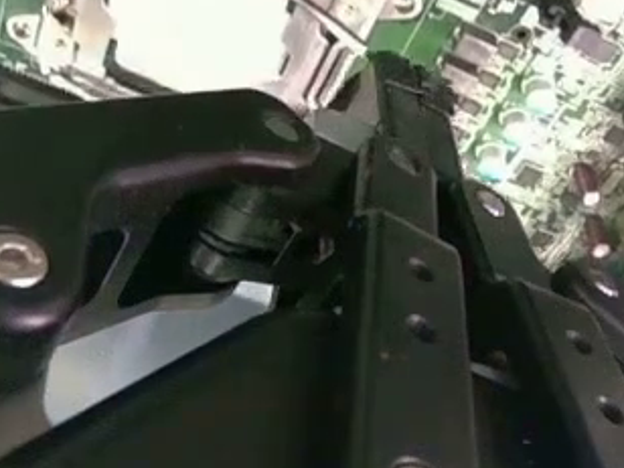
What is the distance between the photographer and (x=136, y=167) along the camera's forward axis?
0.291 feet

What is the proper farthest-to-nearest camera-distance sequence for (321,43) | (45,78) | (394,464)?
(45,78) → (321,43) → (394,464)

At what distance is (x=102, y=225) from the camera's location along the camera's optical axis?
0.086 metres

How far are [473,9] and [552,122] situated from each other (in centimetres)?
4.3

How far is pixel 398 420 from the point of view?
0.231 feet

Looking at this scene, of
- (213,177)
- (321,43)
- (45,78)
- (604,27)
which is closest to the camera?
(213,177)

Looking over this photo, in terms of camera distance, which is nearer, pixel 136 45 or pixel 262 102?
pixel 262 102

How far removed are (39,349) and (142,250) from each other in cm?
3.5

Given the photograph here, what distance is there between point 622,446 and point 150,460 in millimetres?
45

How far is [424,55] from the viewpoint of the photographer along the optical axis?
21.5cm

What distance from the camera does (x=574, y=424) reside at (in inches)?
3.14

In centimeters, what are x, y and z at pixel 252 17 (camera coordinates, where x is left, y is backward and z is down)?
(1.6, -20.6, -5.7)

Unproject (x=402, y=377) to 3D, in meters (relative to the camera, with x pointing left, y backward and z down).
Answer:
(-0.008, -0.075, 0.013)

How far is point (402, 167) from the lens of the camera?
11.9 centimetres

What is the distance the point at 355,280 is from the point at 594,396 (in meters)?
0.028

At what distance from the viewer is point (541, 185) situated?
24.1 centimetres

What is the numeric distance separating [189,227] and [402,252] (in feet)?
0.100

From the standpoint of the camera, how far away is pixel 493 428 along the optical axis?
8.6 centimetres

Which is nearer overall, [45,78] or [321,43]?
[321,43]

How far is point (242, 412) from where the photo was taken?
7.4 cm

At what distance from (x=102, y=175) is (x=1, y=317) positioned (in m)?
0.023

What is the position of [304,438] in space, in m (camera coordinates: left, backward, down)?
(0.001, -0.074, 0.018)
